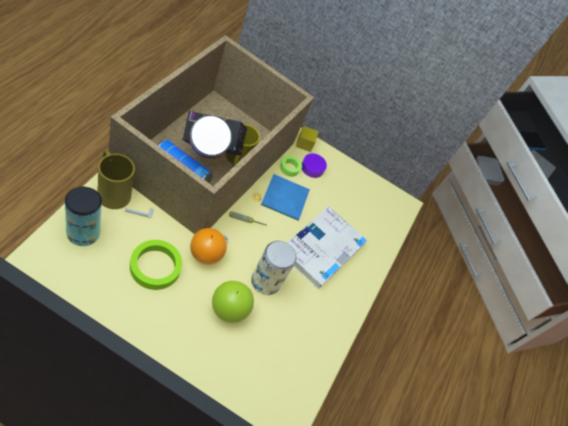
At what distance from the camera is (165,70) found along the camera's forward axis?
2413 millimetres

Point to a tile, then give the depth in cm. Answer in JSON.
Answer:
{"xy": [285, 197], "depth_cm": 137.9}

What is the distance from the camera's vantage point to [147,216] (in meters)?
1.252

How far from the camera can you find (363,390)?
6.192ft

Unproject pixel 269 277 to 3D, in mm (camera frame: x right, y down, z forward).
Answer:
(-29, 128, 1169)

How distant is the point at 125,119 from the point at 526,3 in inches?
34.22

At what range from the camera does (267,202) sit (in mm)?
1356

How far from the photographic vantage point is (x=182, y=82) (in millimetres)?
1316

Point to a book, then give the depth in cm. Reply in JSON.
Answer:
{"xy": [325, 247], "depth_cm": 131.5}

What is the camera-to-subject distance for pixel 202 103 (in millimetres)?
1477

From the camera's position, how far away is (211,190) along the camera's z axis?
1133 mm

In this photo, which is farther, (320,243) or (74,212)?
(320,243)

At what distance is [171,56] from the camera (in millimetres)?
2467

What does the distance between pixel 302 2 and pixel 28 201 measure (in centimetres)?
109.6

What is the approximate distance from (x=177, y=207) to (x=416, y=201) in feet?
2.035

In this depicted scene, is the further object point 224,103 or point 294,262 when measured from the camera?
point 224,103

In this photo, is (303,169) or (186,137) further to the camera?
(303,169)

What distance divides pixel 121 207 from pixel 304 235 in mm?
402

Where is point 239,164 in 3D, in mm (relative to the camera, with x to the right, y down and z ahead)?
(-90, -97, 1186)
